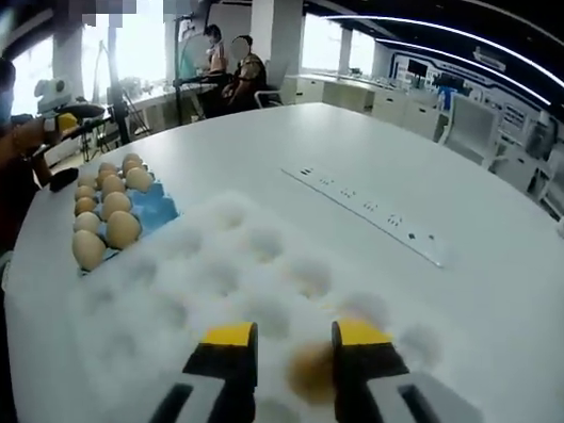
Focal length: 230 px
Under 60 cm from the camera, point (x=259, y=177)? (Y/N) Y
